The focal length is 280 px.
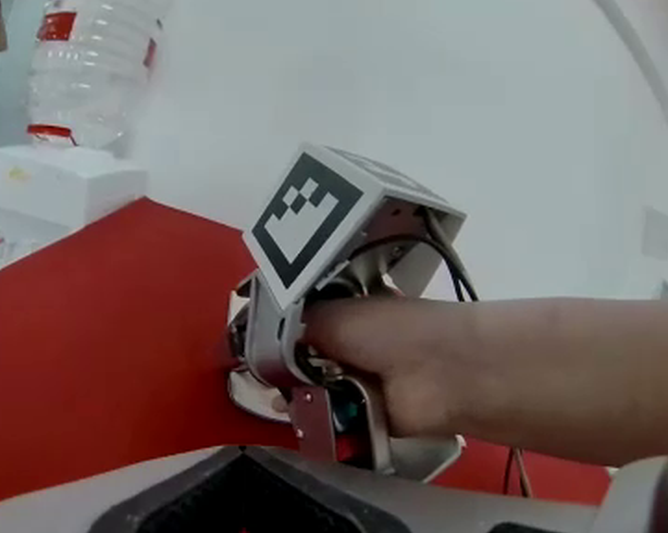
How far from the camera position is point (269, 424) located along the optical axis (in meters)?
0.204

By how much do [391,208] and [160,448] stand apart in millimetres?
196

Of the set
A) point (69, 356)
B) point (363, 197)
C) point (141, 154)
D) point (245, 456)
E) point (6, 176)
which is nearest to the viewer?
point (245, 456)

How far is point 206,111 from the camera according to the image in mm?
599

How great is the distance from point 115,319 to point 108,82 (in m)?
0.507

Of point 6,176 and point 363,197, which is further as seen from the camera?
point 6,176

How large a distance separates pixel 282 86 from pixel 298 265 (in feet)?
2.201

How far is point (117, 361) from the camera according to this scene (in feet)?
0.569

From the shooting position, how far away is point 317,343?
135 mm

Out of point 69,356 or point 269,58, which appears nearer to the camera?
point 69,356

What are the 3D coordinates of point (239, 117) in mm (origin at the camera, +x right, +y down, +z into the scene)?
(-205, -368, 625)

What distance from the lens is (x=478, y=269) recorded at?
3.070ft

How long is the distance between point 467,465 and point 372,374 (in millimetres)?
270

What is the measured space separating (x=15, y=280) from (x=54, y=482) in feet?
0.777

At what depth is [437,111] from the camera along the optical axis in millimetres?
741

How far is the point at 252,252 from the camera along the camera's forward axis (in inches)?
5.86

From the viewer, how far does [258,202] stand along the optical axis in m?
0.706

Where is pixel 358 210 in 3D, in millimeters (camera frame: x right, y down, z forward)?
(10, -22, 116)

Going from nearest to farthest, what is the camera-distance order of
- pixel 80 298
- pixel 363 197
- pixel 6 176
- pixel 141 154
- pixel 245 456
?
pixel 245 456 < pixel 363 197 < pixel 80 298 < pixel 6 176 < pixel 141 154

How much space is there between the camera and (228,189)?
2.215 feet

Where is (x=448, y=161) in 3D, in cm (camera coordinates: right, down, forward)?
(32.3, -28.8, 79.4)

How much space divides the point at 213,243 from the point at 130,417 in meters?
0.433

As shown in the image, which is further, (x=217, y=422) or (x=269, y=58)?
(x=269, y=58)
